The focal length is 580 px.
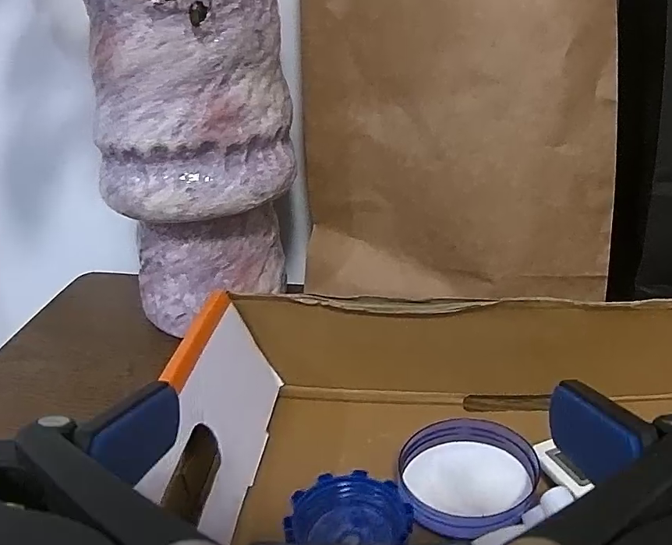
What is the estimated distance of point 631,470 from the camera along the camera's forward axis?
0.077 m

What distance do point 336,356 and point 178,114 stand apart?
0.158 m

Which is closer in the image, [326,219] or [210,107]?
[210,107]

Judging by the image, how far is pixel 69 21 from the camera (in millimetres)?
417

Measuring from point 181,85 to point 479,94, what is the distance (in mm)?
171

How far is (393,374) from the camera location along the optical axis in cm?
31.7

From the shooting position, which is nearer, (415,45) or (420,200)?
(415,45)

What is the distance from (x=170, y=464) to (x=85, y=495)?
151 millimetres

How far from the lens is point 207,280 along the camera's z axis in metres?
0.366

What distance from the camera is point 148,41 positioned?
28.5cm

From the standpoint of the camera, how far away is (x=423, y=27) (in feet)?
1.060

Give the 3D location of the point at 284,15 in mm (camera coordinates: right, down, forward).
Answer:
(-38, -179, 377)

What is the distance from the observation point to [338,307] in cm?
30.2

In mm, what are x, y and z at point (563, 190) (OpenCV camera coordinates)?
(137, -49, 329)

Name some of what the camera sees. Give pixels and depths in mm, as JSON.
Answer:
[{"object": "round blue-rimmed lid", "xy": [465, 474], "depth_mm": 258}]

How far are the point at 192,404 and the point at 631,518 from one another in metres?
0.206

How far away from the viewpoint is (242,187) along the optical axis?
33.2 centimetres
